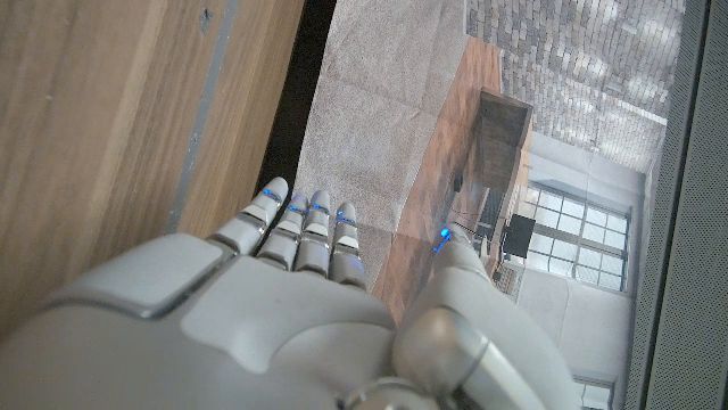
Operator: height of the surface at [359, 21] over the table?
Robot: Approx. 10.6cm
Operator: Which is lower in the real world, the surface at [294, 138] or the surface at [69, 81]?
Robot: The surface at [69, 81]
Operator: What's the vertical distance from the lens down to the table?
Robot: Approx. 11.6cm
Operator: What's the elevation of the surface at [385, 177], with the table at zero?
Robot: Approx. 22.0cm
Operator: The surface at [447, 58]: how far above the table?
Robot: Approx. 28.6cm
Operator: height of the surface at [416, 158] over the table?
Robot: Approx. 27.0cm
